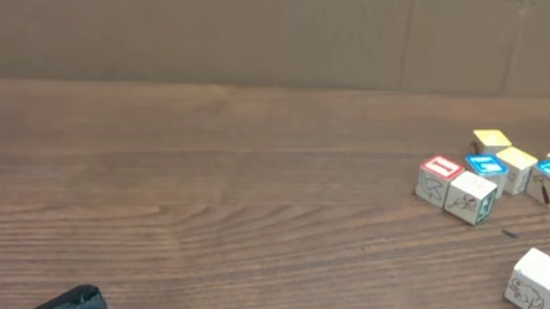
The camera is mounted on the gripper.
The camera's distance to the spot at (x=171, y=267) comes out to 34.6 cm.
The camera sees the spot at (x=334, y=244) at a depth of 36.3 cm.
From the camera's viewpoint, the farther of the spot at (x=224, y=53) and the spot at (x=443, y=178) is the spot at (x=224, y=53).
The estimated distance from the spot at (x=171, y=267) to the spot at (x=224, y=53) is 33.4 cm.
